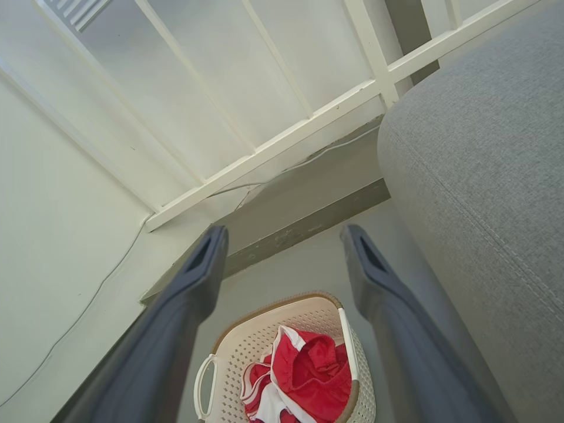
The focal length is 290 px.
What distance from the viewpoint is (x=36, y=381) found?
32.63 inches

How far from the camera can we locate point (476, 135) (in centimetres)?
29.6

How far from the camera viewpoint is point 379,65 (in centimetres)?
73.0

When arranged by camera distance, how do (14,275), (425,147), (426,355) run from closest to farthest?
(426,355)
(425,147)
(14,275)

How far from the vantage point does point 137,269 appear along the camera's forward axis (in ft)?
3.246

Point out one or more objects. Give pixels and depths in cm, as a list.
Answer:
- basket (251, 341): 59.0 cm

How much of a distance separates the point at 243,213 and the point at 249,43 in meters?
0.561

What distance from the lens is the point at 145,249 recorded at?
99.9cm

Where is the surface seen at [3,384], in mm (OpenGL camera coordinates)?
(-814, -507, -774)

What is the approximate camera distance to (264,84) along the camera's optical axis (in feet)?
3.083

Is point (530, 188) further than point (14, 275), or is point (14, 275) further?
point (14, 275)

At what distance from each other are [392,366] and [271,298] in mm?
735

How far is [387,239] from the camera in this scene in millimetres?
696

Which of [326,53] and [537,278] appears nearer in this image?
[537,278]

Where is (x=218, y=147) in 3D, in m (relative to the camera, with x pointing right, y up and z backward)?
(-0.230, 0.233, -1.040)

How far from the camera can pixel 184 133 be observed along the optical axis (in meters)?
0.998

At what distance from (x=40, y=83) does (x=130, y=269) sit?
62.5cm

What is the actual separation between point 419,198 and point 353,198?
44.3 centimetres
